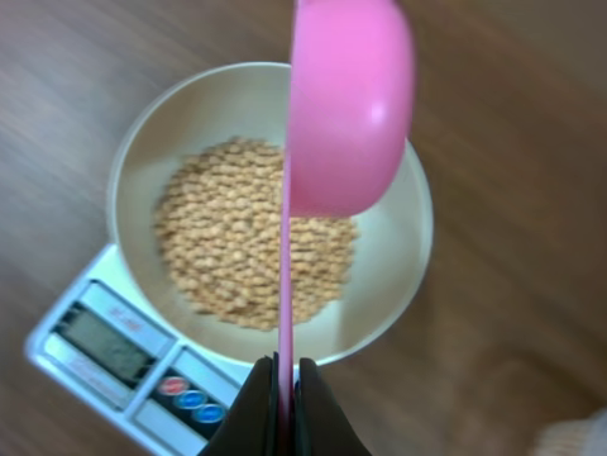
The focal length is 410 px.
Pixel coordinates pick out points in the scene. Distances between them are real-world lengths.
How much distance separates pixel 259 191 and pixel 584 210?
31.5 centimetres

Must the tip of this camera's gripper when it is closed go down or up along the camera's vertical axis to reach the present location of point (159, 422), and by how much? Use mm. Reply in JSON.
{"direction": "down", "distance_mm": 85}

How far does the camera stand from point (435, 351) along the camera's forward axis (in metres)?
0.316

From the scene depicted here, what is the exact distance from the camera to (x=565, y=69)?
0.429 metres

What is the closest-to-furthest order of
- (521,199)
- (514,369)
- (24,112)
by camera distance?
(24,112)
(514,369)
(521,199)

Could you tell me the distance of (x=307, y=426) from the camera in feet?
0.206

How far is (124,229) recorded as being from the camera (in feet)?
0.651

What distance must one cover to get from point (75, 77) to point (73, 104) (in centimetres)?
2.4

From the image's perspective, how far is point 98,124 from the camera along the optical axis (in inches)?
12.16

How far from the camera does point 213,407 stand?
0.255 metres

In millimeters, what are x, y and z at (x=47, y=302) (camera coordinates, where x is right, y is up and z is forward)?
(-173, -50, 268)

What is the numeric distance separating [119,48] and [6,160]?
4.94 inches

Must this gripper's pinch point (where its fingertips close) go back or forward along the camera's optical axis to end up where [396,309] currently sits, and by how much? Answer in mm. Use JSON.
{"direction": "forward", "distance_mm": 116}

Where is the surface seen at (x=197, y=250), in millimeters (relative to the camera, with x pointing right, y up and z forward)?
(-62, -13, 238)

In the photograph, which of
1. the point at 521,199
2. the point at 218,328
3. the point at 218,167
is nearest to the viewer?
the point at 218,328

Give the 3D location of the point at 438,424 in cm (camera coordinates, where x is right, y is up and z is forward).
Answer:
(9.8, -14.3, 30.1)

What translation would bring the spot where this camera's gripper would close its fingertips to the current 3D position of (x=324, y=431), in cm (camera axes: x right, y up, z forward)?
(0.7, 0.4, -3.3)

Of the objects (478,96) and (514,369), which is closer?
(514,369)

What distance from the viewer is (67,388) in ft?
0.805

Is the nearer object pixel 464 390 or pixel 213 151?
pixel 213 151

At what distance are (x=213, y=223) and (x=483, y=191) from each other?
0.248 metres

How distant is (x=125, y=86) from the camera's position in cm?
32.3

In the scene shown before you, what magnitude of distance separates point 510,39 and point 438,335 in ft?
1.033

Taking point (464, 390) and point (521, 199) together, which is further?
point (521, 199)

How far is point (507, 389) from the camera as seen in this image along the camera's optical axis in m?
0.320

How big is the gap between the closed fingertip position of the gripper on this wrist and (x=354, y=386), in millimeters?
220

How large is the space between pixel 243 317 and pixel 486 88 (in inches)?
12.81
